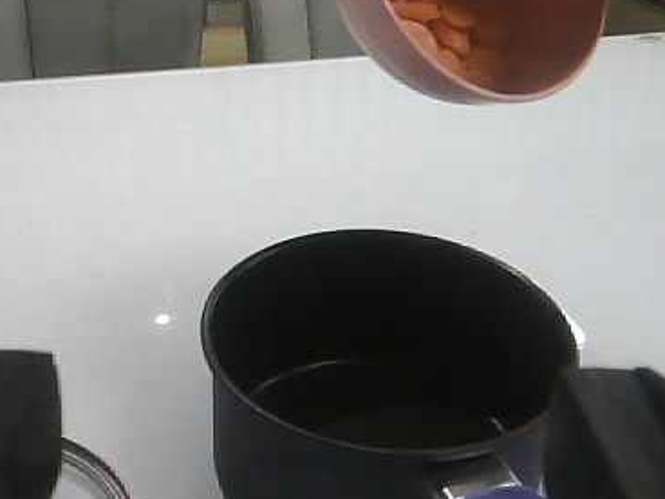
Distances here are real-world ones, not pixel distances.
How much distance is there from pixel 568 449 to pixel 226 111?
728 mm

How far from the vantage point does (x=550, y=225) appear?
663 millimetres

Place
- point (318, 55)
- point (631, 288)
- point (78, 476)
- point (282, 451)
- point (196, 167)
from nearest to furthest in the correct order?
point (282, 451) < point (78, 476) < point (631, 288) < point (196, 167) < point (318, 55)

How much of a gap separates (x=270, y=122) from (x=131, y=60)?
50.8 cm

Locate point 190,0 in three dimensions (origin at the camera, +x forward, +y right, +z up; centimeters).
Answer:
(117.3, -19.0, 33.4)

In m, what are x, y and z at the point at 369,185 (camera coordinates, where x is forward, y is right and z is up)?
(0.701, 0.029, 0.051)

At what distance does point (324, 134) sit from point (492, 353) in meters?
0.364

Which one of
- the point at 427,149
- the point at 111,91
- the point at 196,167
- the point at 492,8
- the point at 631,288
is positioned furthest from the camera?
the point at 111,91

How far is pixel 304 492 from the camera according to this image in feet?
1.194

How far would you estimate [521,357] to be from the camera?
438 mm

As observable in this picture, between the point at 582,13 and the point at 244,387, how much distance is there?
24.8 centimetres

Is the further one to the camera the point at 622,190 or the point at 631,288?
the point at 622,190

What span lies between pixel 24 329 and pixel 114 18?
78.5 cm

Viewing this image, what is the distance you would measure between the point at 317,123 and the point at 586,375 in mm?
702

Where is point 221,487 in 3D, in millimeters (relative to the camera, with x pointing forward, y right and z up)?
(425, -53, -112)

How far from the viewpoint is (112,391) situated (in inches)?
18.91

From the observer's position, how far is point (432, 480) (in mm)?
342

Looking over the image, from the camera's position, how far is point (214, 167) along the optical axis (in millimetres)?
712

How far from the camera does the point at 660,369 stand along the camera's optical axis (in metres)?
0.515

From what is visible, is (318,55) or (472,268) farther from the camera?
(318,55)

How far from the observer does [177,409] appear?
47.2 centimetres

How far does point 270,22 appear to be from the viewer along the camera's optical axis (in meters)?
1.213

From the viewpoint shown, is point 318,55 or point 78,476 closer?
point 78,476
